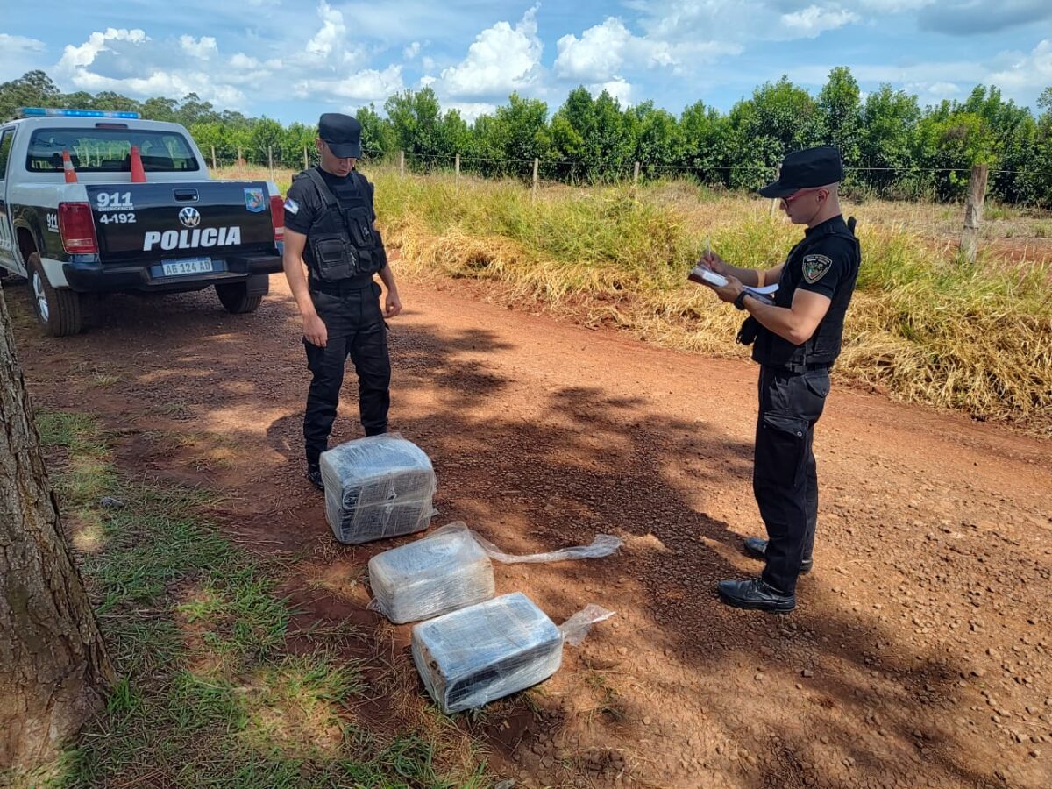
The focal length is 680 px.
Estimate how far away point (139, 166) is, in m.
6.633
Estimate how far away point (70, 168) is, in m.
6.191
